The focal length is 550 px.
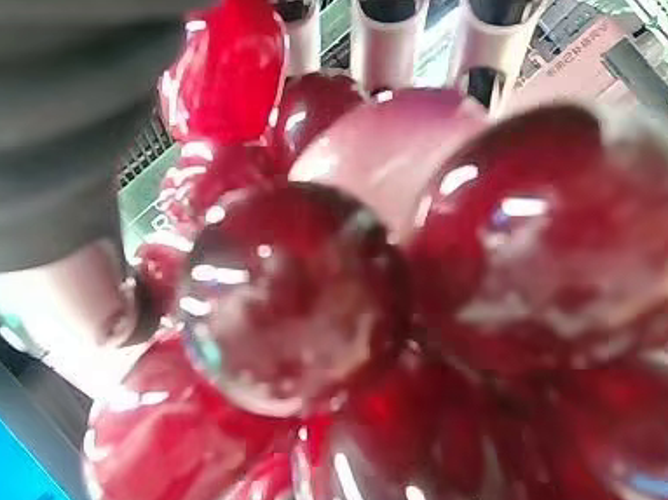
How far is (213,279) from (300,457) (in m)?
0.027

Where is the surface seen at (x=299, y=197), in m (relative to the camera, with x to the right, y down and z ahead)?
(-0.004, -0.006, 0.068)

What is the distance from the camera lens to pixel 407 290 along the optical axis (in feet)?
0.228

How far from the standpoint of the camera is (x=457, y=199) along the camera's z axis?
0.216 ft

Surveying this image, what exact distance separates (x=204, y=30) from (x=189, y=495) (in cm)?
10.2

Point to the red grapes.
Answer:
(470, 317)

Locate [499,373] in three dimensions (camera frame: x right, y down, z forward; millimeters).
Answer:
(20, 15, 69)

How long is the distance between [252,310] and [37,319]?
42 millimetres

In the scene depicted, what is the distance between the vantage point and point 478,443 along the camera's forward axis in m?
0.062

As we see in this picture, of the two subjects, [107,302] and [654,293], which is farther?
[107,302]

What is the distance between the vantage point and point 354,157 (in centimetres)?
9.5

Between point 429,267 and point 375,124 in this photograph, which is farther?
point 375,124

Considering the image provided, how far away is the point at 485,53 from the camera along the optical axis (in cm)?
13.1

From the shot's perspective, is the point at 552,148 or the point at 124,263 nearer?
the point at 552,148

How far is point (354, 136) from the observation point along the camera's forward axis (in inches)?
3.90

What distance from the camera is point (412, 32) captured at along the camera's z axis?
0.143m

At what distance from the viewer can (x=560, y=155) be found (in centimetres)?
6.2
